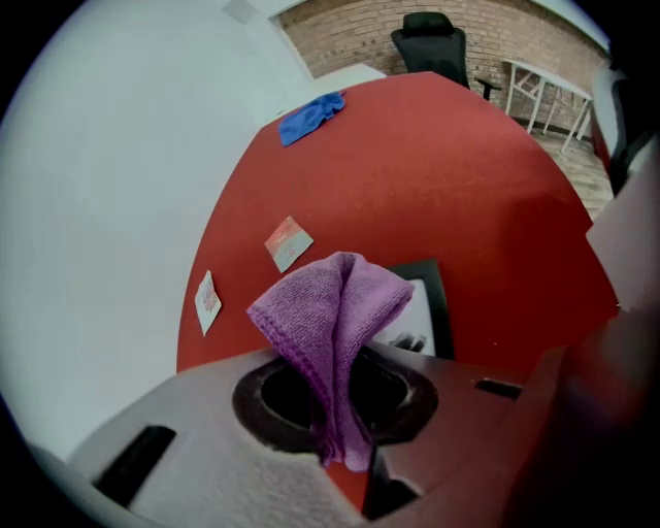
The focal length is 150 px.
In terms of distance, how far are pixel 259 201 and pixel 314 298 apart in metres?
0.293

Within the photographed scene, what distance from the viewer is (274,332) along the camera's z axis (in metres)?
0.066

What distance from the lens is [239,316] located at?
208mm

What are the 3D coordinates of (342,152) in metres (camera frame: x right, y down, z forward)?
(0.023, -0.207, 0.254)

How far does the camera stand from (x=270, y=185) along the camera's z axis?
0.306m

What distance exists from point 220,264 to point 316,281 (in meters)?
0.280

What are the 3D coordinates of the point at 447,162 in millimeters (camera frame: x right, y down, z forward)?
(164, -142, 166)

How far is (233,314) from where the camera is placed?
0.214 meters

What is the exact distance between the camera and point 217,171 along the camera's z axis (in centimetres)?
41.3

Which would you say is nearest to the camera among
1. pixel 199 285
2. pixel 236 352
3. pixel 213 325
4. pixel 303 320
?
pixel 303 320

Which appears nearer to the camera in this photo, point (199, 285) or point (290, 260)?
point (290, 260)

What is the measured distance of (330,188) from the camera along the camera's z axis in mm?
227

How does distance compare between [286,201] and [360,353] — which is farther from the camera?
[286,201]

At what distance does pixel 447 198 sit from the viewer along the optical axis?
0.496ft

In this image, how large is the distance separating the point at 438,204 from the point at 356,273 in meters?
0.136

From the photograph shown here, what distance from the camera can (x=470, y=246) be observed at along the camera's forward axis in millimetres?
125

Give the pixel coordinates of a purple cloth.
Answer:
[336, 309]

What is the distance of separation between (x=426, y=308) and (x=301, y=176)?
0.944ft
